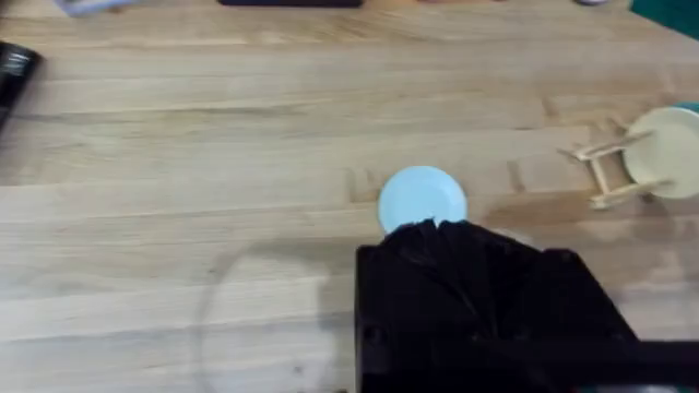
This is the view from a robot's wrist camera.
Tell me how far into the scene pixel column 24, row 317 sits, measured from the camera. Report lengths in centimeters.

46.7 cm

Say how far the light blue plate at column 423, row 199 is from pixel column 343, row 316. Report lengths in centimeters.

18.2 cm

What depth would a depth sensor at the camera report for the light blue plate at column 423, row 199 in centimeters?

52.3 cm

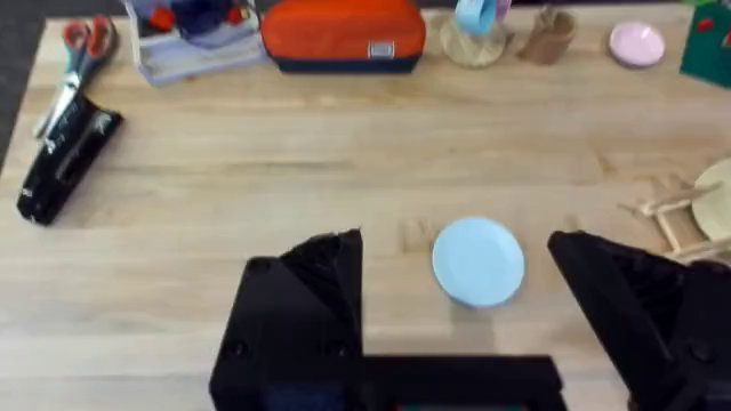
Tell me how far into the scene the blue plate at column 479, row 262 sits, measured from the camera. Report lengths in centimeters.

52.7 cm

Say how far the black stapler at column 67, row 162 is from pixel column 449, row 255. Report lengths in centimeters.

52.1 cm

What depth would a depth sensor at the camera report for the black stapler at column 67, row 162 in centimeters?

55.7 cm

